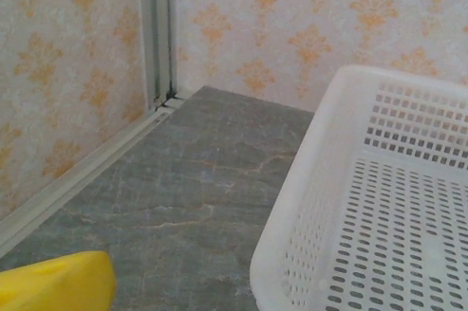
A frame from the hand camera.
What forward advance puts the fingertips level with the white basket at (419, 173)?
31.4 centimeters
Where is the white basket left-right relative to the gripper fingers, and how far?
15.0 centimeters to the right
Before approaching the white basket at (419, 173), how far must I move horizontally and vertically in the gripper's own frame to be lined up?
15.0 centimeters to the right; 16.8 centimeters down
